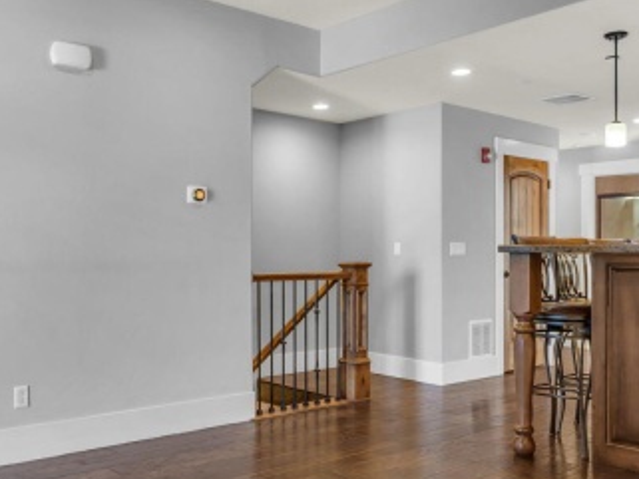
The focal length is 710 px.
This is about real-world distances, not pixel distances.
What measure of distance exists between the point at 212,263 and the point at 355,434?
146cm

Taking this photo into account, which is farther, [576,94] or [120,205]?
[576,94]

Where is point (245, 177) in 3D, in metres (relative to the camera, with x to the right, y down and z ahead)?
(-0.53, -0.42, 4.96)

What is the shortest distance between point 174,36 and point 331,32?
140cm

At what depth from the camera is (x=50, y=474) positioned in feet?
11.9

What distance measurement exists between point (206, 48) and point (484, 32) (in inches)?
70.8

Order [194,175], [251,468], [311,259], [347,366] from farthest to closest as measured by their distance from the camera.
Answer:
[311,259]
[347,366]
[194,175]
[251,468]

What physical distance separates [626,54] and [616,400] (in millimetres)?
2582

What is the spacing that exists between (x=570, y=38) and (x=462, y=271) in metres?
2.64

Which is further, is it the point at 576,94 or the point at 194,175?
the point at 576,94

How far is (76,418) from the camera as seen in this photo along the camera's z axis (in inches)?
160

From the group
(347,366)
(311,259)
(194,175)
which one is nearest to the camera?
(194,175)

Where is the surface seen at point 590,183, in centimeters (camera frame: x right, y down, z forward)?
(341, -70, 943)

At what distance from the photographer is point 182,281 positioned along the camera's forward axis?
459 cm

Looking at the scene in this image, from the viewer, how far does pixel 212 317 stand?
187 inches

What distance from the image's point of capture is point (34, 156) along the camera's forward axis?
3979mm

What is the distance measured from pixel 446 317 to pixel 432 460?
110 inches

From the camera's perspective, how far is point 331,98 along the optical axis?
641cm

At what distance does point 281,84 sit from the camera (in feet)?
19.4

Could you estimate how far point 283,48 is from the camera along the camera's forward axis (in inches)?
208

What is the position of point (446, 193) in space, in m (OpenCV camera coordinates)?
(1.14, -0.41, 6.69)

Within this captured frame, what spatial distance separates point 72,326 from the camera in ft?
13.4
